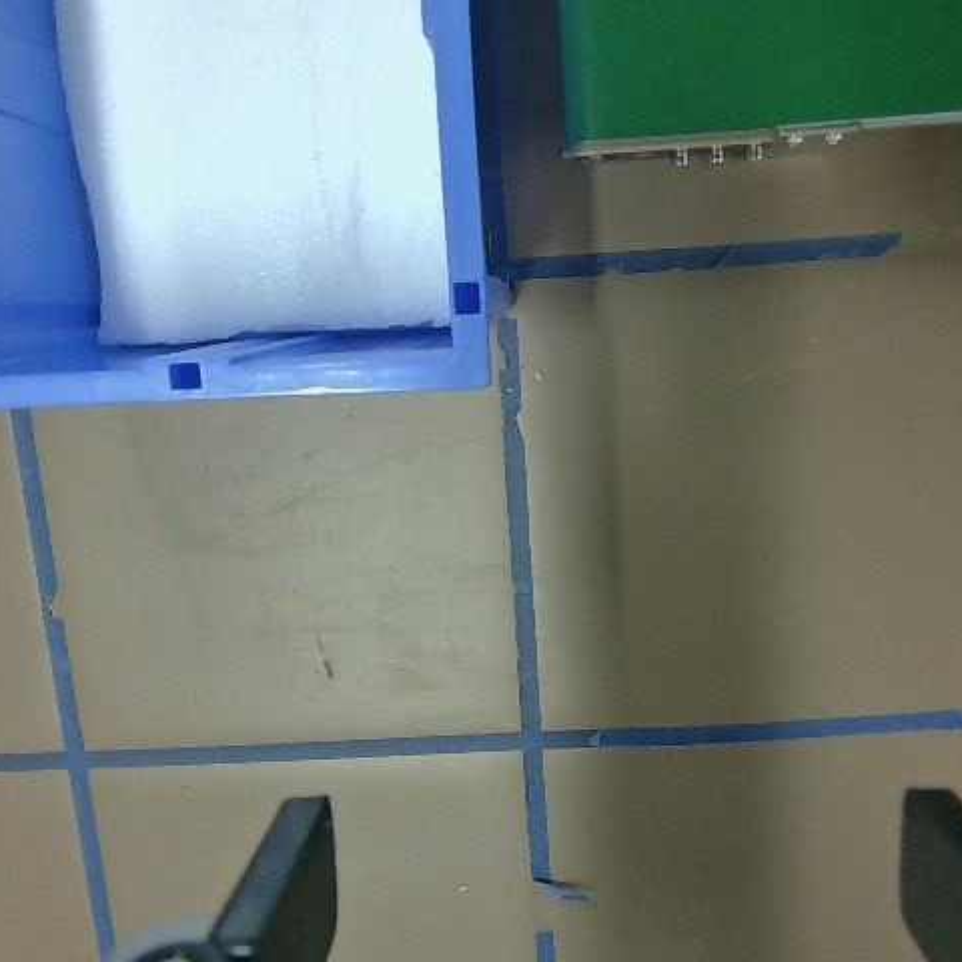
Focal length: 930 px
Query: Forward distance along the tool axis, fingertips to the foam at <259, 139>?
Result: 0.257 m
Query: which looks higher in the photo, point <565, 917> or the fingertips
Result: The fingertips
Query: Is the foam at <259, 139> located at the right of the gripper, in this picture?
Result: No
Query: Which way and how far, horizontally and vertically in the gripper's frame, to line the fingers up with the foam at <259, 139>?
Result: 0.133 m to the left, 0.177 m up
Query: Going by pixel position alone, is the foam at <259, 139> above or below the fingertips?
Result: Above
